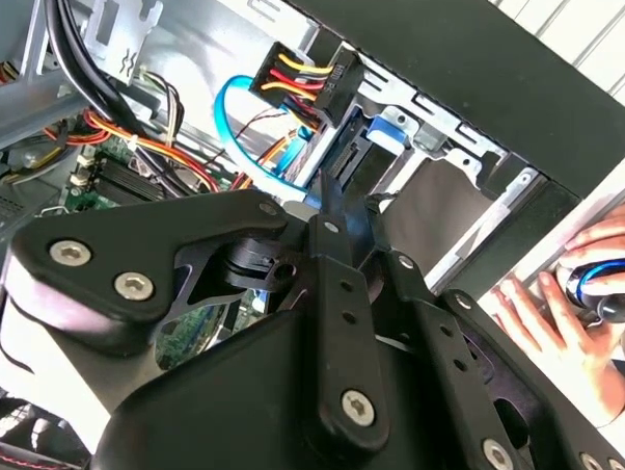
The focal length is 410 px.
Operator: If you stretched a string from the surface at <229, 181> straight to the surface at <251, 319>, how long would it be? Measure in meters.
Robot: That's roughly 0.150 m.
Operator: Please tell me the depth of the surface at <565, 424> as seen from the camera. Measure in meters.
Robot: Close to 0.085 m.
Operator: More than 0.2 m between the camera and the surface at <229, 181>?
Robot: yes
Operator: How far do you reckon the surface at <565, 424> is from the surface at <463, 321>? Measure in meters.
Robot: That's roughly 0.032 m.
